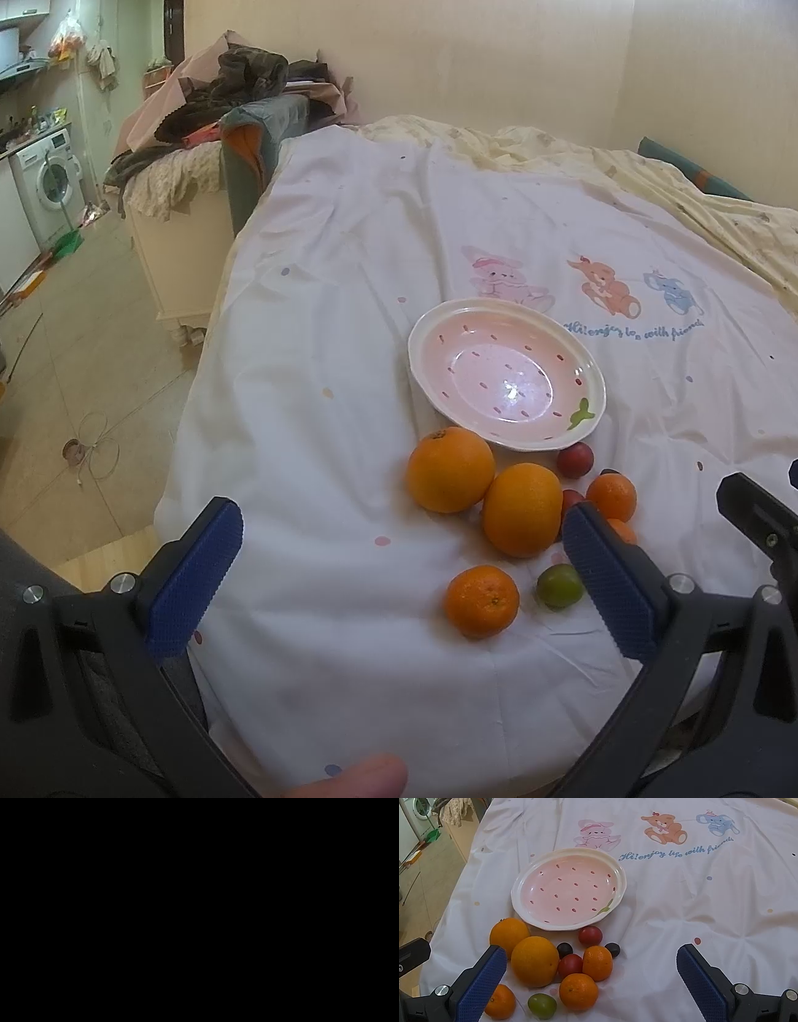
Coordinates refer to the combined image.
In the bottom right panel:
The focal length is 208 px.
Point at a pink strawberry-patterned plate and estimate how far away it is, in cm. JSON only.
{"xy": [520, 902], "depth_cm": 33.4}
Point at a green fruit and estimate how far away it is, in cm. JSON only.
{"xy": [542, 1006], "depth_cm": 19.6}
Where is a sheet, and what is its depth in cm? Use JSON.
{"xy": [701, 916], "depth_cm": 28.6}
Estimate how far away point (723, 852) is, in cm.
36.3
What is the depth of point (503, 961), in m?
0.11
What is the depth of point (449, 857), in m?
1.55
